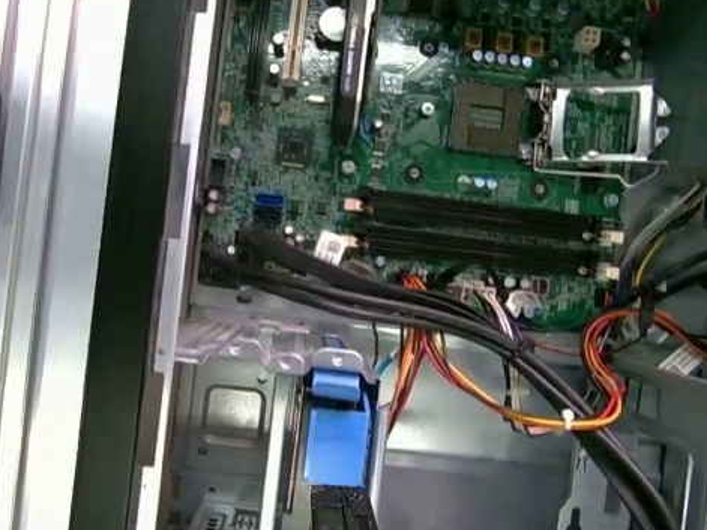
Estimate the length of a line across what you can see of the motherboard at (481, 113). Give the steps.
Actual size: about 25.0 cm
Opposite edges: (217, 85), (657, 132)
Size in pixels = sqrt((657 - 217)^2 + (132 - 85)^2) = 443 px
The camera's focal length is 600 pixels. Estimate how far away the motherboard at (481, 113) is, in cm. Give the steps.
Distance = focal length * actual size / size in pixels = 600 * 25.0 / 443 = 33.9 cm
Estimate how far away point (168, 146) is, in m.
0.192
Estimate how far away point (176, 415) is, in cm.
35.9
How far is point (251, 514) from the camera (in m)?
0.355
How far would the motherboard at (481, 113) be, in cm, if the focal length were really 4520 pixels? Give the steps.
Distance = focal length * actual size / size in pixels = 4520 * 25.0 / 443 = 255.1 cm
